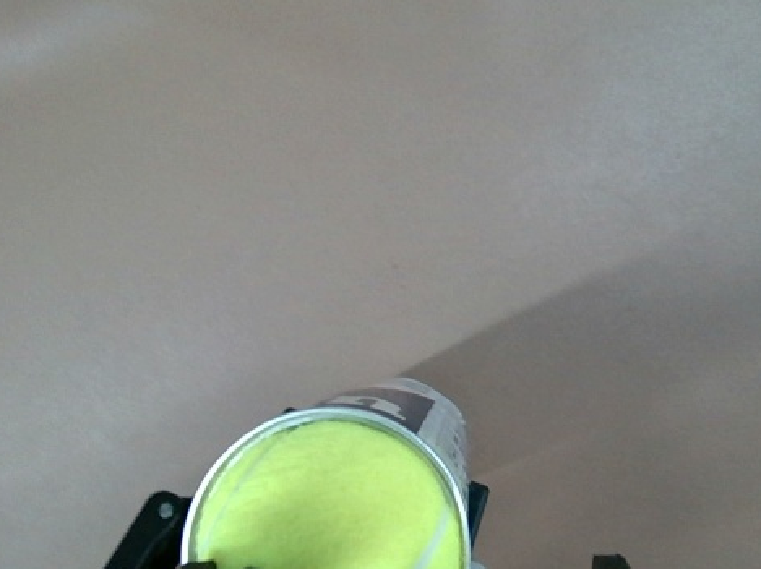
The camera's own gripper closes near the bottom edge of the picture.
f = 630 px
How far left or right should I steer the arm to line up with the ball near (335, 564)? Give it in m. 0.016 metres left
